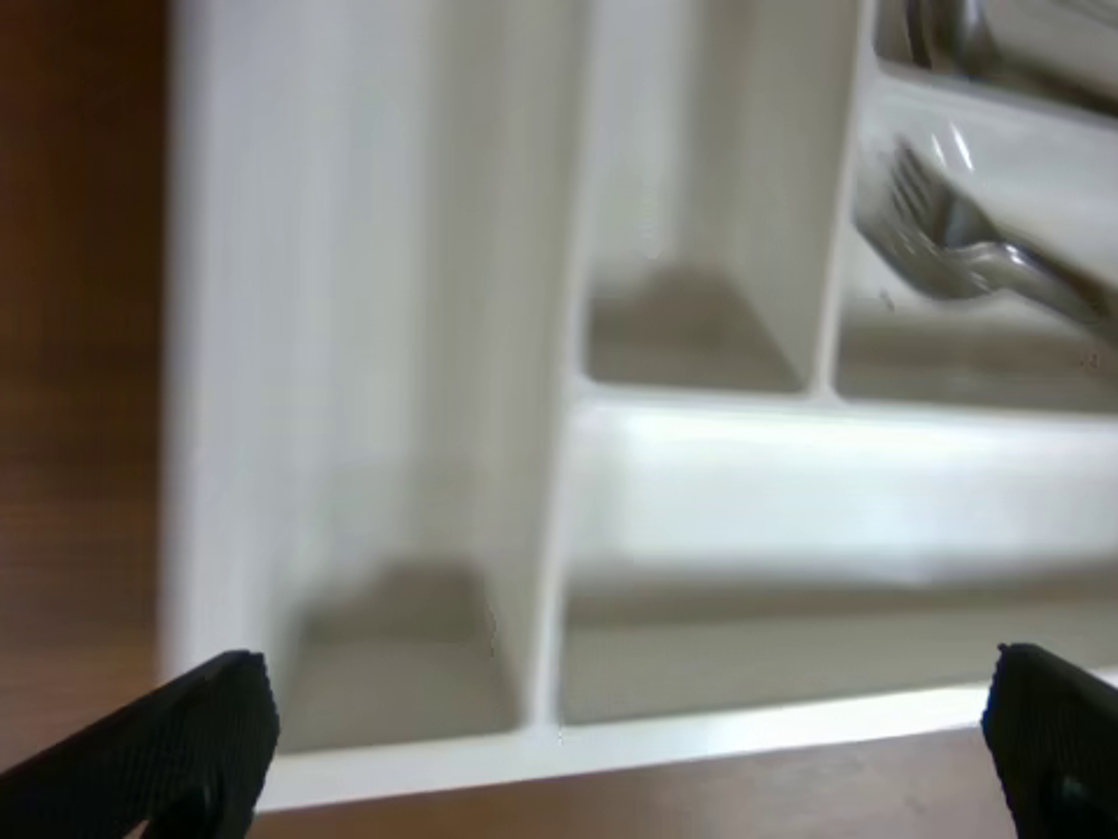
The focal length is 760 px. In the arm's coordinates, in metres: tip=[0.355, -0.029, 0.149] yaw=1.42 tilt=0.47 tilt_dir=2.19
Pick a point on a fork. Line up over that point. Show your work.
Fork: pixel (942, 217)
Going straight down, the gripper lands at: (464, 462)
Error right in the image ≈ 0.180 m
Error up in the image ≈ 0.085 m
Image right, in the arm's axes = (cos(yaw), sin(yaw)) = (cos(1.42), sin(1.42)) = (0.150, 0.989)
Image up, in the arm's axes = (-sin(yaw), cos(yaw)) = (-0.989, 0.150)
Move = error right · image right + error up · image up = 0.180 · (0.150, 0.989) + 0.085 · (-0.989, 0.150) = (-0.057, 0.191) m
New position = tip + move = (0.355, -0.029) + (-0.057, 0.191) = (0.298, 0.162) m
Distance to move = √((-0.057)² + 0.191²) = 0.199 m
Lined up before the move (within 0.02 m)? 0.199 ≥ 0.02, so no
